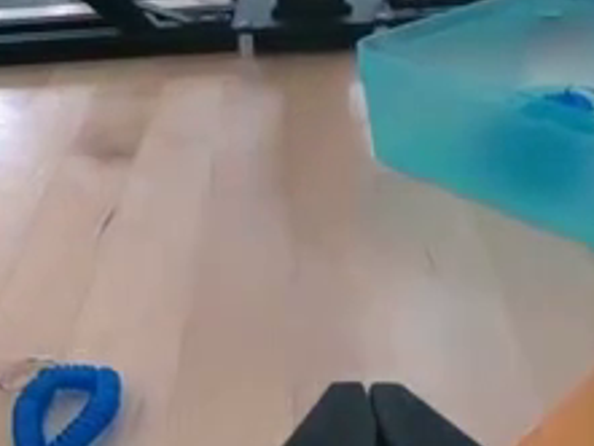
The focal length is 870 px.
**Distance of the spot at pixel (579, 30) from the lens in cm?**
Roughly 56.5 centimeters from the viewpoint.

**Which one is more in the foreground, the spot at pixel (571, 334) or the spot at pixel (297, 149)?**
the spot at pixel (571, 334)

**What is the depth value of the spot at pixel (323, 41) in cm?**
That's 74.4 centimeters.

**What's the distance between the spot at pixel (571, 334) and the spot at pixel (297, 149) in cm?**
approx 25.2 centimeters

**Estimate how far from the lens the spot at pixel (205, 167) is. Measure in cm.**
Roughly 55.5 centimeters.

